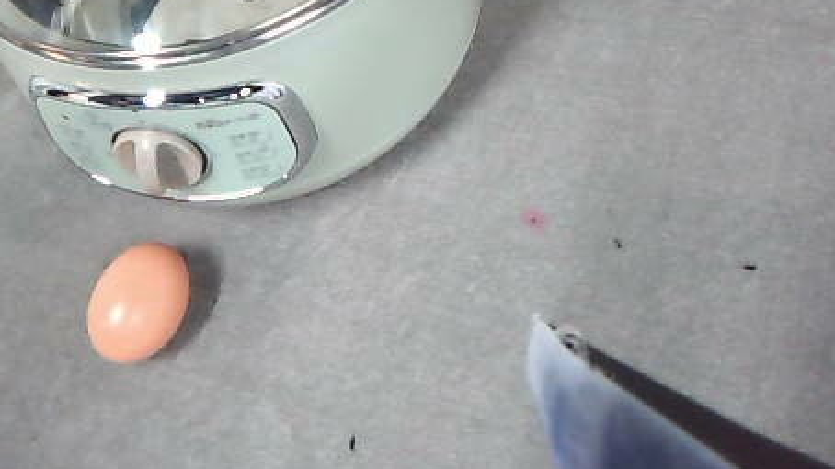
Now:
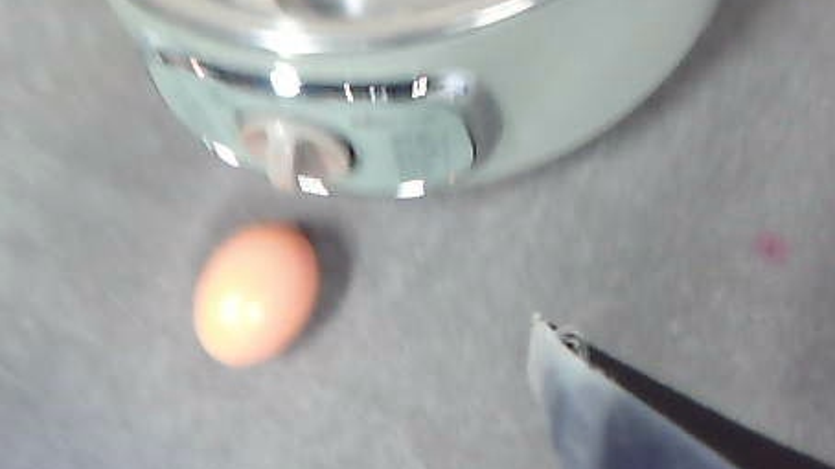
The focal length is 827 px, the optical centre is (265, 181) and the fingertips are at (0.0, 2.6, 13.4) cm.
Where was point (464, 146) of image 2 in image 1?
[286, 141]
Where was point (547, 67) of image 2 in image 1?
[337, 72]
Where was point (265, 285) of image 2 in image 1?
[145, 290]
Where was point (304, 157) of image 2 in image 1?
[164, 159]
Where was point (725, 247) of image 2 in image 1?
[501, 223]
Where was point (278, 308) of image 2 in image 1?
[157, 308]
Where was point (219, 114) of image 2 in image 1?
[95, 135]
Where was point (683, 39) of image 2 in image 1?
[451, 66]
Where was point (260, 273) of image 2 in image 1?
[140, 280]
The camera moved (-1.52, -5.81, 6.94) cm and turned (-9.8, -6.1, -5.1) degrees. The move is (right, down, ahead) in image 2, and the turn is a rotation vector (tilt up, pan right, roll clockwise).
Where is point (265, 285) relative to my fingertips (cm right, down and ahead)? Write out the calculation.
In image 1: (145, 290)
Lens distortion: small
Corrected for the turn = (145, 290) rotated by (9.8, 6.1, 5.1) degrees = (232, 141)
Shift in y = 141 - 285 = -144 px
Pixels from centre = 141 - 181 = -40 px
Depth = (focal length * move down - pixels from centre * move ahead) / shift = (827 * (-5.81) - (-40) * 6.94) / (-144) = (-4804.87 - (-277.6)) / (-144) = -4527.27 / (-144) = 31.4 cm
Right of the camera = (x - centre x) * depth / focal length = (265 - 265) * 31.4 / 827 = 0.0 cm
Down from the camera = (y - centre y) * depth / focal length = (285 - 181) * 31.4 / 827 = 3.9 cm
Offset = (right, down, depth) - fingertips = (0.0, 3.9, 31.4) - (0.0, 2.6, 13.4) = (0.0, 1.3, 18.0) cm
If I closed now, would that point be between the fingertips? no
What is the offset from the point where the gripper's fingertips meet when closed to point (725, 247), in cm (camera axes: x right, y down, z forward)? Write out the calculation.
In image 1: (501, 223)
Lens distortion: small
Corrected for the turn = (501, 223) rotated by (9.8, 6.1, 5.1) degrees = (602, 106)
Shift in y = 106 - 247 = -141 px
Pixels from centre = 106 - 181 = -75 px
Depth = (focal length * move down - pixels from centre * move ahead) / shift = (827 * (-5.81) - (-75) * 6.94) / (-141) = (-4804.87 - (-520.5)) / (-141) = -4284.37 / (-141) = 30.4 cm
Right of the camera = (x - centre x) * depth / focal length = (725 - 265) * 30.4 / 827 = 16.9 cm
Down from the camera = (y - centre y) * depth / focal length = (247 - 181) * 30.4 / 827 = 2.4 cm
Offset = (right, down, depth) - fingertips = (16.9, 2.4, 30.4) - (0.0, 2.6, 13.4) = (16.9, -0.2, 17.0) cm
If I closed now, would that point be between the fingertips? no
